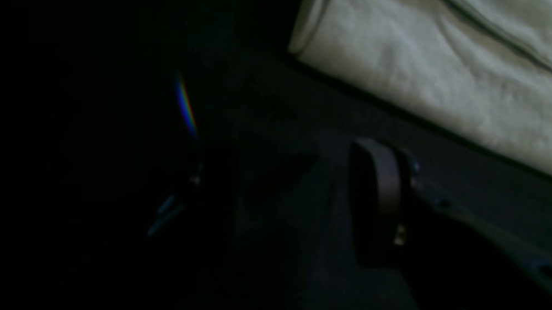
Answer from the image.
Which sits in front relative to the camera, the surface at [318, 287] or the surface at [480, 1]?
The surface at [318, 287].
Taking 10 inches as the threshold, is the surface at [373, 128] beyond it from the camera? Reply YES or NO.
NO.
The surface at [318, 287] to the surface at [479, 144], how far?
4.3 inches.
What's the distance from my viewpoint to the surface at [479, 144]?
5.8 inches.
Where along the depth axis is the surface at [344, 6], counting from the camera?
5.1 inches.
